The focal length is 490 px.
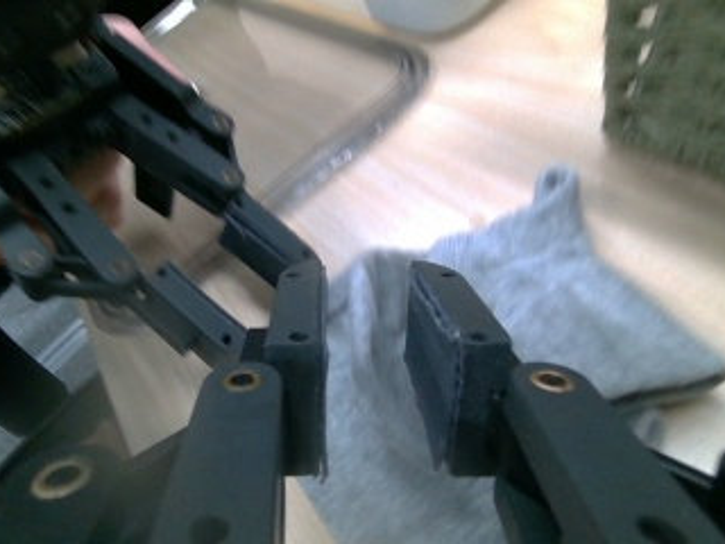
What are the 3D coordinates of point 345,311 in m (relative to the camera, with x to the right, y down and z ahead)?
(-0.006, 0.013, 0.166)

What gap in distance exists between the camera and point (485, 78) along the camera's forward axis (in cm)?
22.1

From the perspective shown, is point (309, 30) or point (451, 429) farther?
point (309, 30)

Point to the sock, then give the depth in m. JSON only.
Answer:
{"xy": [569, 316], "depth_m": 0.119}

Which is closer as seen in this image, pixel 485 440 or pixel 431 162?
pixel 485 440

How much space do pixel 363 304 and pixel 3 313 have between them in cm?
173.1

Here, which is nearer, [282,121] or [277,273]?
[277,273]

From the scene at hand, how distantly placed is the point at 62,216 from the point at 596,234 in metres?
0.158

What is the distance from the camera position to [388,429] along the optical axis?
128 mm

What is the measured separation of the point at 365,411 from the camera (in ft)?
0.452

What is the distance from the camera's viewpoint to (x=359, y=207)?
0.205 meters

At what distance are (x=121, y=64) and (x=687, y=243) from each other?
0.618 ft

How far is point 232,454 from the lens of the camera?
0.164ft

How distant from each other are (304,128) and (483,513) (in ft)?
0.645

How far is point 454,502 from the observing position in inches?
4.58

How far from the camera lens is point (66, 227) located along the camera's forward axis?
0.127 m

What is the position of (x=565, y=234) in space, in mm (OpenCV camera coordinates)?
(61, -11, 154)

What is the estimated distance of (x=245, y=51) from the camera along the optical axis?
32.4 centimetres
